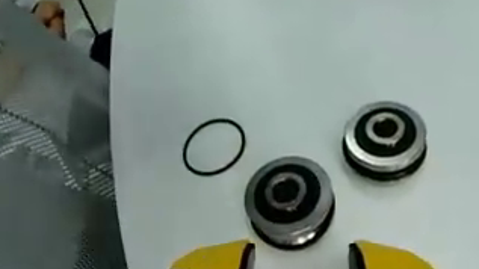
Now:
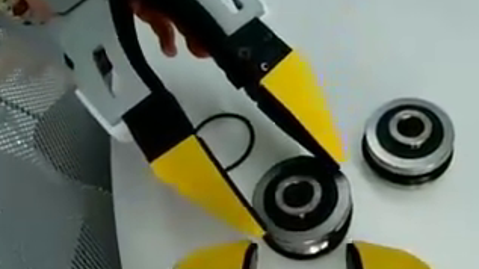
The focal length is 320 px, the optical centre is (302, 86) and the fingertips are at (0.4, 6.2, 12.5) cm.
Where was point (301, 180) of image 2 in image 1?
[288, 178]
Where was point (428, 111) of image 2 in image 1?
[402, 113]
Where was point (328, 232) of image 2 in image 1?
[313, 224]
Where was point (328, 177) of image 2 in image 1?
[312, 175]
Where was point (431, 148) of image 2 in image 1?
[405, 147]
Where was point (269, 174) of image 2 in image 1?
[259, 173]
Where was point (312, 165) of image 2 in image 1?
[297, 164]
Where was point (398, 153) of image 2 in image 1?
[374, 152]
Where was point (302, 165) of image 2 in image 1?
[289, 164]
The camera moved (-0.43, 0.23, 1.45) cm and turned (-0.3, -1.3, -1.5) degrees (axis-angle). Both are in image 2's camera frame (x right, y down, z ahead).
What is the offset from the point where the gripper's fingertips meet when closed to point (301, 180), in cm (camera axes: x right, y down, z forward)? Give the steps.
Match in image 1: (288, 178)
Lens distortion: small
With the camera's turn undone = (288, 178) rotated by (0.3, 1.3, 1.5) degrees = (293, 176)
Shift in x = 293 - 301 = -8 px, too small to triangulate
Estimated depth ~ 13.2 cm
Right of the camera = (x - centre x) * depth / focal length = (301 - 302) * 13.2 / 320 = 0.0 cm
Down from the camera = (y - centre y) * depth / focal length = (180 - 86) * 13.2 / 320 = 3.9 cm
Offset = (right, down, depth) - fingertips = (0.0, 3.9, 13.2) - (0.4, 6.2, 12.5) = (-0.4, -2.3, 0.7) cm
Would closing now pinch that exact spot? no
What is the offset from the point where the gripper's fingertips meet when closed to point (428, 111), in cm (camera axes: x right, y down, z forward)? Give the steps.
Match in image 1: (402, 113)
Lens distortion: too large to triangulate
Estimated depth ~ 14.5 cm
Right of the camera ~ 6.1 cm
Down from the camera ~ 1.2 cm
Offset = (right, down, depth) - fingertips = (6.1, 1.2, 14.5) - (0.4, 6.2, 12.5) = (5.7, -5.0, 2.0) cm
Would closing now pinch that exact spot? no
